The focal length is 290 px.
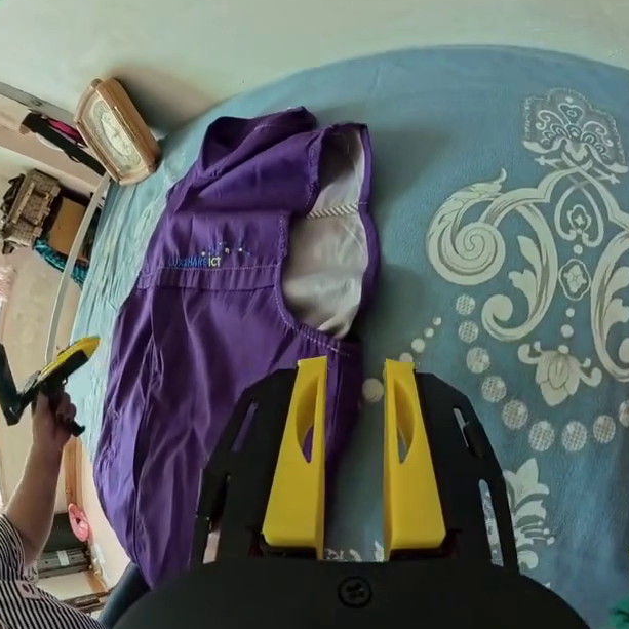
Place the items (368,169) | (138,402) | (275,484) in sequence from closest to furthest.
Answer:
(275,484), (368,169), (138,402)

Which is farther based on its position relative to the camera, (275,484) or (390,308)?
(390,308)

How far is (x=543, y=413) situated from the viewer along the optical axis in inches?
5.15

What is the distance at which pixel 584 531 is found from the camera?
0.088 metres

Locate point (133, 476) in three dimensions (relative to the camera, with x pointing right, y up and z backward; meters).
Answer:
(-0.277, -0.221, -0.337)

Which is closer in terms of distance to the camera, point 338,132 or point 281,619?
point 281,619

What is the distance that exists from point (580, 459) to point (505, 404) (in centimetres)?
6.1

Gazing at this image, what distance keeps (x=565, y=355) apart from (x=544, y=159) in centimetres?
16.0

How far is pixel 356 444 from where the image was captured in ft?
0.634

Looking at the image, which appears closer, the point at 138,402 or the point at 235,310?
the point at 235,310

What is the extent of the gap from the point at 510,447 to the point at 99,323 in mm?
849

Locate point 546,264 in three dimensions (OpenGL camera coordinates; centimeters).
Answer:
(15.3, 4.1, -15.4)

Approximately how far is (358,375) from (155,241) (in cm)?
39.8

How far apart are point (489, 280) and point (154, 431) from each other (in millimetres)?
413

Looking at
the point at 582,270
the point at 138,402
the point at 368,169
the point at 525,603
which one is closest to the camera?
the point at 525,603

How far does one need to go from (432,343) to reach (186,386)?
0.280 m

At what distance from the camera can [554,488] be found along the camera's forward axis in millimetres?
110

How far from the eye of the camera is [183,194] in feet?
1.337

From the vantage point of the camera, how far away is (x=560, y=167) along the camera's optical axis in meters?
0.161

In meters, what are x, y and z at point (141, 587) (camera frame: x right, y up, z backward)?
(-0.344, -0.463, -0.313)

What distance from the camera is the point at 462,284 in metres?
0.184

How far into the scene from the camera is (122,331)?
46.0 centimetres

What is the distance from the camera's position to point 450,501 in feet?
0.181
